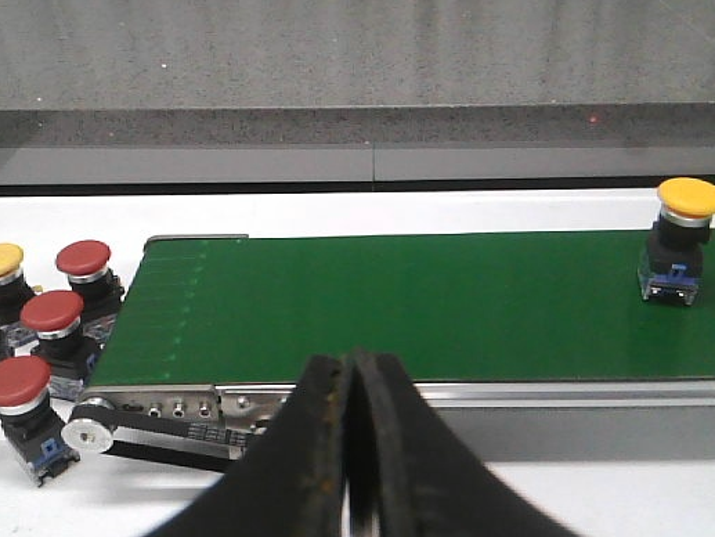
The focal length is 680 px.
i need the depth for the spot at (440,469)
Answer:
8.0 cm
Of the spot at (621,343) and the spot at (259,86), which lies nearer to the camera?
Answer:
The spot at (621,343)
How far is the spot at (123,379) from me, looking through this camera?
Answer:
40.1 cm
